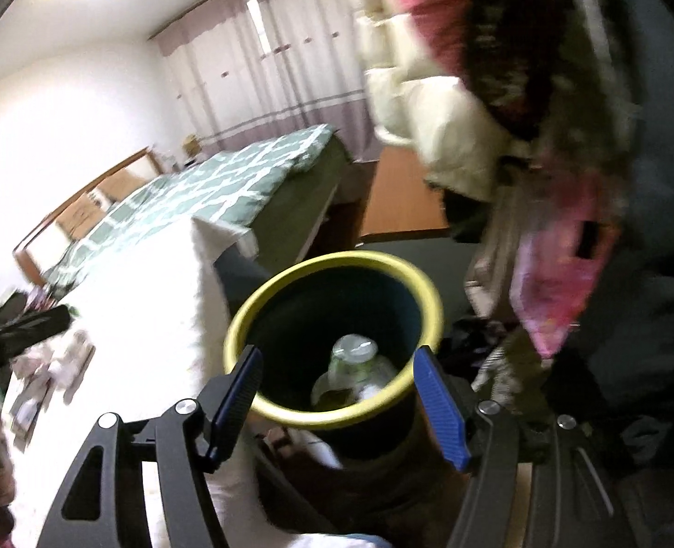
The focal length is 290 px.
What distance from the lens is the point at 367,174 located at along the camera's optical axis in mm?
2561

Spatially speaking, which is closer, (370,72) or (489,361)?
(370,72)

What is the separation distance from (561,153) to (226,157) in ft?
7.810

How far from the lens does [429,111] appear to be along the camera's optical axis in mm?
235

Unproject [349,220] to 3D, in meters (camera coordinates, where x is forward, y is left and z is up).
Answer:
(2.005, -0.089, 0.382)

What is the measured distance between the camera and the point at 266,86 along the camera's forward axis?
2485 millimetres

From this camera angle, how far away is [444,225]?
1.933ft

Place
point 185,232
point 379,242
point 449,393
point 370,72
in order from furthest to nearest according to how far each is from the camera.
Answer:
point 379,242 > point 185,232 > point 370,72 > point 449,393

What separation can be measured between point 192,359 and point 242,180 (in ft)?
3.950

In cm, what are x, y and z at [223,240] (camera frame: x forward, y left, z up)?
(53.3, 22.5, 6.7)

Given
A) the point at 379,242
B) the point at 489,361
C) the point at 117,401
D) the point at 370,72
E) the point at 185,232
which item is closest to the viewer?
the point at 117,401

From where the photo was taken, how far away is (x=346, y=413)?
0.670 ft

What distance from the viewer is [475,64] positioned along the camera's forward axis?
0.137 meters

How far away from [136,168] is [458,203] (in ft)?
10.437

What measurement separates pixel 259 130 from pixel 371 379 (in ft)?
10.220

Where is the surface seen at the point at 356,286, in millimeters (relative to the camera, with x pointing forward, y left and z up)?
(380, -26, -16)

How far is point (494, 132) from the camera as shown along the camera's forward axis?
0.204m

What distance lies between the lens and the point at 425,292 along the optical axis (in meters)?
0.284

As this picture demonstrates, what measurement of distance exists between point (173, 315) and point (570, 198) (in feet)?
1.266

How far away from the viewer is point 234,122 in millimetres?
2778

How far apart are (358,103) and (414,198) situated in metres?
2.277

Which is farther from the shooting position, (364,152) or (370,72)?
(364,152)

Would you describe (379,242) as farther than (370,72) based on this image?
Yes
